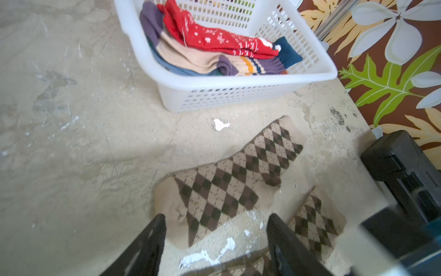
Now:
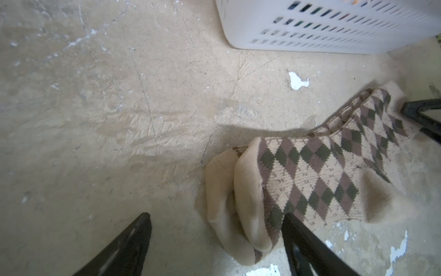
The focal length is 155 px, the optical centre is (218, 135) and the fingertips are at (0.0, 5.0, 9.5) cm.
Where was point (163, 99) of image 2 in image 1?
[123, 151]
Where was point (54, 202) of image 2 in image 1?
[52, 225]
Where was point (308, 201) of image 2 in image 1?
[221, 210]
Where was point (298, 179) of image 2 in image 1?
[211, 198]
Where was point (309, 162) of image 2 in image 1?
[219, 185]
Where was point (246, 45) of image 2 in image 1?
[178, 110]
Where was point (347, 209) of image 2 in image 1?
[250, 209]
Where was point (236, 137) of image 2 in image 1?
[175, 168]
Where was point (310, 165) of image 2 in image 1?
[220, 187]
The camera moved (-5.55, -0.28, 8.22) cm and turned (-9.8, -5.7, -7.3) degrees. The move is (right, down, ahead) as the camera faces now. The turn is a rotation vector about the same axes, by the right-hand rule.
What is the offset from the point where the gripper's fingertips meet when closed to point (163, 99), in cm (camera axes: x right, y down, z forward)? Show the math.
In image 1: (123, 151)
Lens distortion: small
Corrected for the turn = (123, 151) rotated by (9.8, 5.7, 7.3) degrees = (143, 114)
Shift in x = 143 - 163 = -20 px
Pixels from centre = 143 - 218 = -75 px
Depth = (focal length * move right - pixels from centre * move ahead) / shift = (155 * (-5.55) - (-75) * 8.22) / (-20) = (-860.25 - (-616.5)) / (-20) = -243.75 / (-20) = 12.2 cm
Right of the camera ≈ -4.4 cm
Down from the camera ≈ -2.7 cm
From the fingertips = (right, down, depth) - fingertips = (-4.4, -2.7, 12.2) - (0.0, 5.0, 9.5) = (-4.4, -7.7, 2.7) cm
Between the fingers? no
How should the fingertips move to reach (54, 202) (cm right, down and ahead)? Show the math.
In image 1: (52, 225)
Lens distortion: small, but non-square pixels can throw off triangulation
Estimated depth ≈ 8.5 cm
Right of the camera ≈ -9.0 cm
Down from the camera ≈ 3.4 cm
From the fingertips = (right, down, depth) - fingertips = (-9.0, 3.4, 8.5) - (0.0, 5.0, 9.5) = (-9.0, -1.6, -1.0) cm
Between the fingers? no
